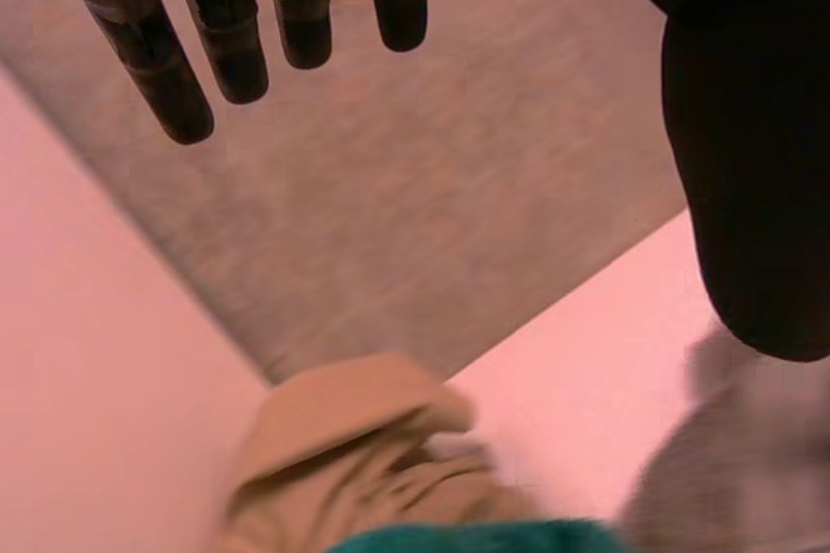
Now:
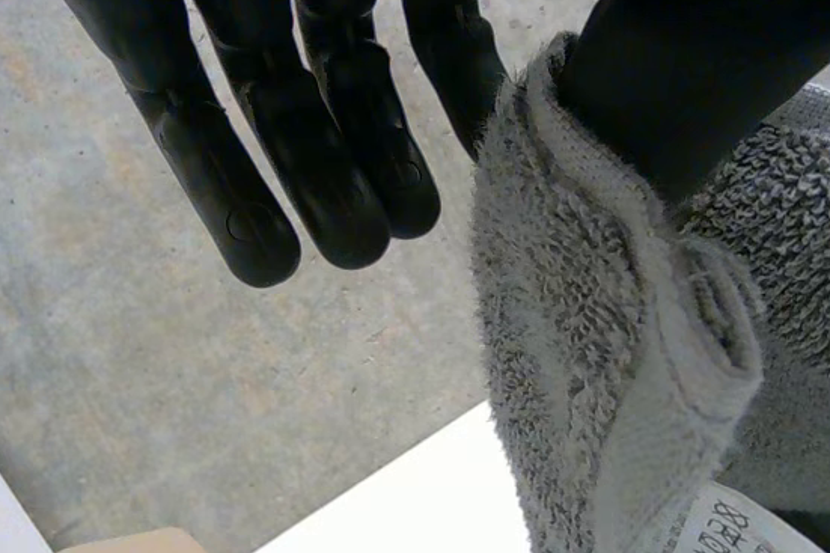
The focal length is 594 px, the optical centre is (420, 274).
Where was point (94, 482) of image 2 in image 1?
[293, 319]
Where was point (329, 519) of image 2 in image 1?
[527, 342]
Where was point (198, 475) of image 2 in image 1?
[388, 307]
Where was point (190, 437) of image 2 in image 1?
[377, 271]
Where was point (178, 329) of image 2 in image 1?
[350, 160]
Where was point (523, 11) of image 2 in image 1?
out of view
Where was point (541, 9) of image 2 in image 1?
out of view
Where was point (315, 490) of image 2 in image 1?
[506, 316]
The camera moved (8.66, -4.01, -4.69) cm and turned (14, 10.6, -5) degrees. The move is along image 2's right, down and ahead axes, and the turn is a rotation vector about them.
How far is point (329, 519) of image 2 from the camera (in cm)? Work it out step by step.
Match in image 1: (527, 342)
Lens distortion: small
With the camera's turn undone = (527, 342) rotated by (-14, -10.6, 5) degrees = (406, 499)
Disparity in x = 406 - 329 = 77 px
Pixels from centre = 406 - 420 = -14 px
Depth = (focal length * move right - pixels from centre * move ahead) / disparity = (594 * 8.66 - (-14) * (-4.69)) / 77 = (5144.04 - 65.66) / 77 = 5078.38 / 77 = 66.0 cm
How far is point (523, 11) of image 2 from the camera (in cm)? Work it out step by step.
Match in image 1: out of view, so can't triangulate
Depth by eye ~ 77.4 cm
